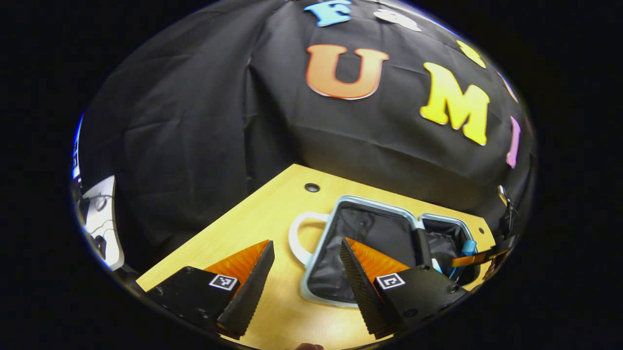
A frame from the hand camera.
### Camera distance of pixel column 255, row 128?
0.575 m from the camera.

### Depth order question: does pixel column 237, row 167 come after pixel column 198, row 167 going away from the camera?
yep

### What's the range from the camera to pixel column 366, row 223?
That's 0.300 m.

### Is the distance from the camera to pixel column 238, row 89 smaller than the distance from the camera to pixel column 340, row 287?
nope

